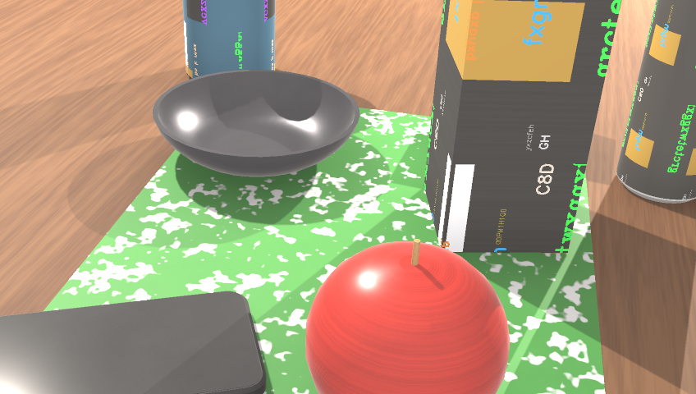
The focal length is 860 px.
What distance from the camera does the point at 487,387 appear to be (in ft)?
1.029

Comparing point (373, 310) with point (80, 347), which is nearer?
point (373, 310)

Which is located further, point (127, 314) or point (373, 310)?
point (127, 314)

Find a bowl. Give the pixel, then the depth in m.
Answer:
(256,121), 0.574 m

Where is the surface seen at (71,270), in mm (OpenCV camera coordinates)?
(-137, 36, 430)

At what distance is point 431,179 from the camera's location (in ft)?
1.615

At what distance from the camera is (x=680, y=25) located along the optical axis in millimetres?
465

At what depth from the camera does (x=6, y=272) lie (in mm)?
426

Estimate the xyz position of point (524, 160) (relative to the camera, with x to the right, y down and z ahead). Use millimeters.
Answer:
(88, -18, 432)

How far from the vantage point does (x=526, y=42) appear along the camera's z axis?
15.76 inches

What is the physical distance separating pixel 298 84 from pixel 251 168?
113mm

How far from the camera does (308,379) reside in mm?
370

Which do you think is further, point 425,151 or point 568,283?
point 425,151

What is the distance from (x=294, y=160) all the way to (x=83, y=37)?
1.010 feet

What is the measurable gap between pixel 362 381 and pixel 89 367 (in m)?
0.124

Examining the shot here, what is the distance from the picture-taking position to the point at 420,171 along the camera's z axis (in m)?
0.535

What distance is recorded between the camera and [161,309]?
39.3 cm
